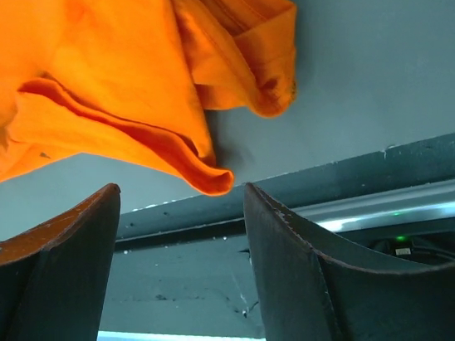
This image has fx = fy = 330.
Q1. teleop check: sideways distance from claw to the metal rail seen at x=372, y=207? Reply in plain English.
A1. To line the gripper up with the metal rail seen at x=372, y=207, it needs to move 11.7cm to the right.

Q2. What is the projected distance from the fingertips to the metal rail seen at x=372, y=207 along the approach direction? Reply in plain English.
A2. The along-axis distance from the fingertips to the metal rail seen at x=372, y=207 works out to 1.8cm.

